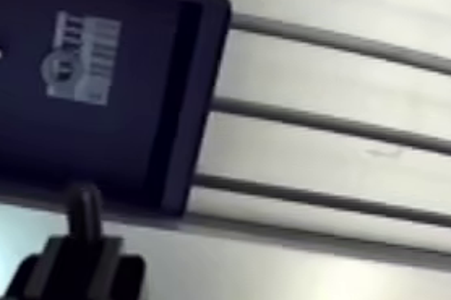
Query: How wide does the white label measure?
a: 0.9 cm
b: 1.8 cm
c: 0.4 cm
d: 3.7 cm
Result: d
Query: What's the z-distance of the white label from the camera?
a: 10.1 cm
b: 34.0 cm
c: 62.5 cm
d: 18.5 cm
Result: b
